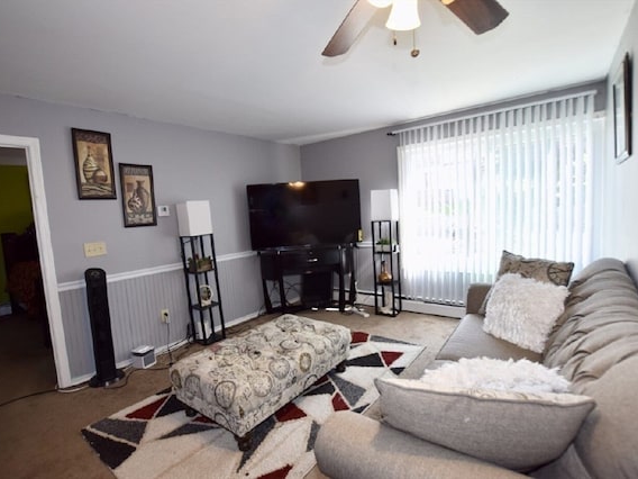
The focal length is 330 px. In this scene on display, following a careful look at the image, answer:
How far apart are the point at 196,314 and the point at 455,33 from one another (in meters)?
3.49

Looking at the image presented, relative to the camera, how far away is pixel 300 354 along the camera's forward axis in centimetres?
222

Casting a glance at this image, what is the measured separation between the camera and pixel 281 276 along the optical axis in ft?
13.9

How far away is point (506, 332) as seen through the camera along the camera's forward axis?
6.79ft

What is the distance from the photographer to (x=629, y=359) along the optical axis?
971 mm

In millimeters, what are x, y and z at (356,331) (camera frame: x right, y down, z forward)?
(405, 991, 3577)

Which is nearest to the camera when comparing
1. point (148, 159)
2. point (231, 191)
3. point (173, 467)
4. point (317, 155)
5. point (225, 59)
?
point (173, 467)

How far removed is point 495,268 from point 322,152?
2762 millimetres

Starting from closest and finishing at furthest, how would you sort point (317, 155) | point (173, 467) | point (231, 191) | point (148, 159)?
1. point (173, 467)
2. point (148, 159)
3. point (231, 191)
4. point (317, 155)

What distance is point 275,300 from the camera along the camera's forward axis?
4.64m

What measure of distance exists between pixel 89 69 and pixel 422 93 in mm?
2641

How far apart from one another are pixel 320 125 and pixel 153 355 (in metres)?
3.05

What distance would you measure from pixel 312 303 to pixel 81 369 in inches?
99.1

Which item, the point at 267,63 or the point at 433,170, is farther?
the point at 433,170

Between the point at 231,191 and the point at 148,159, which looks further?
the point at 231,191

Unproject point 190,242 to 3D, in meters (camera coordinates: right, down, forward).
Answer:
(-1.43, 0.03, 3.66)

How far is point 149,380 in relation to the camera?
9.14ft

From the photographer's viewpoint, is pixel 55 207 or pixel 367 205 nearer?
pixel 55 207

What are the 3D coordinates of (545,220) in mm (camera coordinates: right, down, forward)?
(2234, -183, 3286)

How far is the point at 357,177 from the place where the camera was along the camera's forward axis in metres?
4.54

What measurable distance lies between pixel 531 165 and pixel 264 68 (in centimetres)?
273

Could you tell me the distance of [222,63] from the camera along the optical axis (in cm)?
219

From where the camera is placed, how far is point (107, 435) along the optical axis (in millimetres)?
2087
